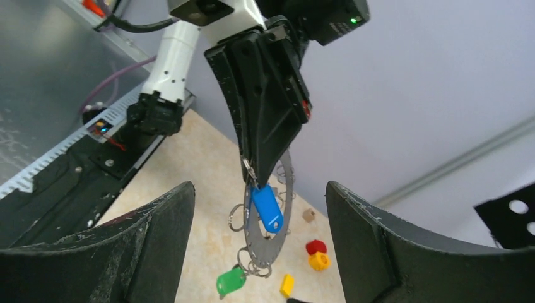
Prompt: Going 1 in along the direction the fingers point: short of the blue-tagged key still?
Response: yes

